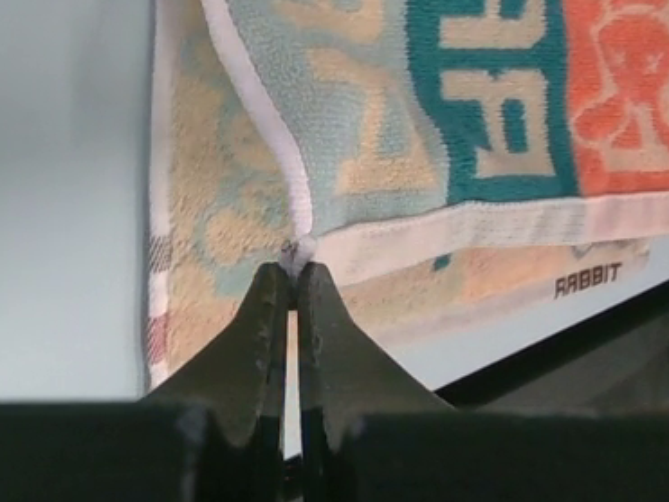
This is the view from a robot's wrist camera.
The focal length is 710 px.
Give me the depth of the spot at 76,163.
Roughly 16.8 centimeters.
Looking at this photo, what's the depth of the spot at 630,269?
It's 36.7 centimeters away.
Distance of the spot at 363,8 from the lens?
I'd estimate 17.7 centimeters.
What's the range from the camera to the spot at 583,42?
22.5 centimeters, roughly.
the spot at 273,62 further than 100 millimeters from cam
yes
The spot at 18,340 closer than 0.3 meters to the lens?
yes
